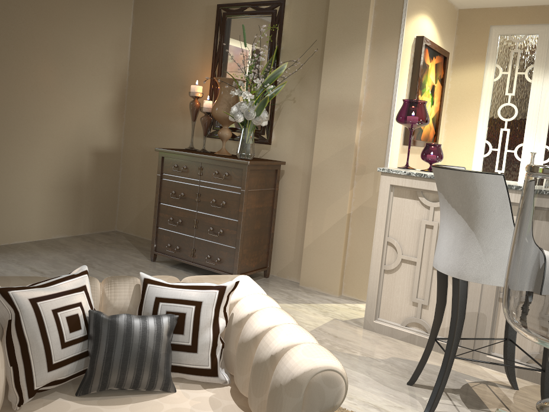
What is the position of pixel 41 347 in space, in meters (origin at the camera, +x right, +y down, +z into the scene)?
(-0.52, 0.31, 1.18)

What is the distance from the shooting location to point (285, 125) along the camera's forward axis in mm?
3587

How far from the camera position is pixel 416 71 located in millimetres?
3278

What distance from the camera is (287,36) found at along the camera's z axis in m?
3.53

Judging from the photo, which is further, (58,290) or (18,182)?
(18,182)

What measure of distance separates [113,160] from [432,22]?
9.07 feet

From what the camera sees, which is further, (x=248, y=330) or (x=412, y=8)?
(x=412, y=8)

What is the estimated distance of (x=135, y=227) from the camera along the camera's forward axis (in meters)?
4.48

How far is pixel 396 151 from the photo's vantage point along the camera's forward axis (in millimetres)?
3295

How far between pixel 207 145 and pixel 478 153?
204cm

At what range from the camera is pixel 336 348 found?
258 centimetres

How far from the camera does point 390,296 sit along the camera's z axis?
9.24 ft

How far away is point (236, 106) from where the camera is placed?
329cm

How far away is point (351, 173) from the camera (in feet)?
10.8

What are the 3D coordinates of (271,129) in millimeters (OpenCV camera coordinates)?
(-23, -532, 3611)

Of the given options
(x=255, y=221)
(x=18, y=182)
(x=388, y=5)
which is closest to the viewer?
(x=388, y=5)

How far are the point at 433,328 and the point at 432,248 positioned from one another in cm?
56

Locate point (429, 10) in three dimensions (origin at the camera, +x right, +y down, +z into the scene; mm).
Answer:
(1023, -1291, 3408)

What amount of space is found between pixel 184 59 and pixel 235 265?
5.77ft

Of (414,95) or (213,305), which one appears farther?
(414,95)

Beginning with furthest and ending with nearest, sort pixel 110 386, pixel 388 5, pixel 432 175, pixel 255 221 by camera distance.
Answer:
pixel 255 221 → pixel 388 5 → pixel 432 175 → pixel 110 386

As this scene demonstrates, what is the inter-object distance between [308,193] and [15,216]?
2147 mm

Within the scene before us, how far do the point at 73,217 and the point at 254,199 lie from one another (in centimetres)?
173
